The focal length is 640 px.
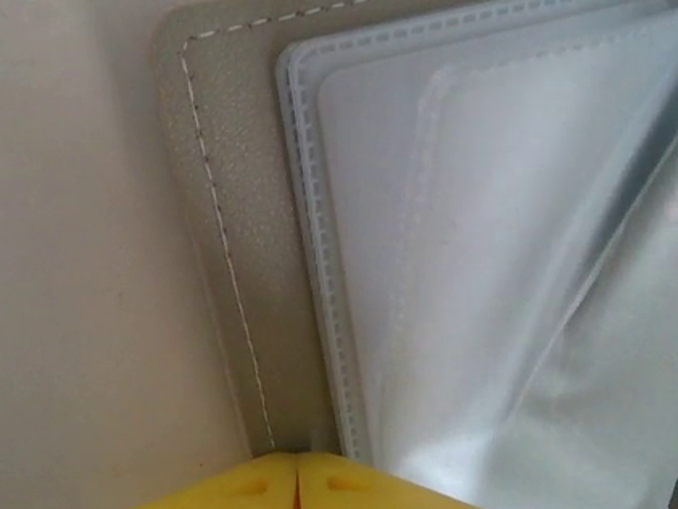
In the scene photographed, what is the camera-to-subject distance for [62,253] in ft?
0.24

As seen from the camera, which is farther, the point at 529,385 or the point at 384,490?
the point at 529,385

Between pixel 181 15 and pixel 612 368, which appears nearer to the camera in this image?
pixel 181 15

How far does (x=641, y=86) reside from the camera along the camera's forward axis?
0.296 ft

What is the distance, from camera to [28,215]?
7.0 centimetres

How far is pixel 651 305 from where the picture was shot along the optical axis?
0.339 ft

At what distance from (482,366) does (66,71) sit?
0.227ft

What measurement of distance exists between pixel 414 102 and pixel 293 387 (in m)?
0.04

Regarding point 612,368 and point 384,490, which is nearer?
point 384,490

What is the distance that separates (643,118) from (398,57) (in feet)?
0.13

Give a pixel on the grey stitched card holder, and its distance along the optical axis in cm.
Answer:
(234,165), 7.4 cm

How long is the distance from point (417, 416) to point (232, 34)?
0.06 meters

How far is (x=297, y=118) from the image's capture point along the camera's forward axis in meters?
0.07

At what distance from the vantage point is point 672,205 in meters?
0.10

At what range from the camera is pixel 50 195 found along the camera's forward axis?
0.229 ft

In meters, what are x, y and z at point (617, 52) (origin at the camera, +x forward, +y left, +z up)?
(0.087, -0.037, 0.027)

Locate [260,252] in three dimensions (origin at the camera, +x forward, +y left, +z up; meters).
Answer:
(0.078, 0.010, 0.000)

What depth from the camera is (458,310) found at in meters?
0.09
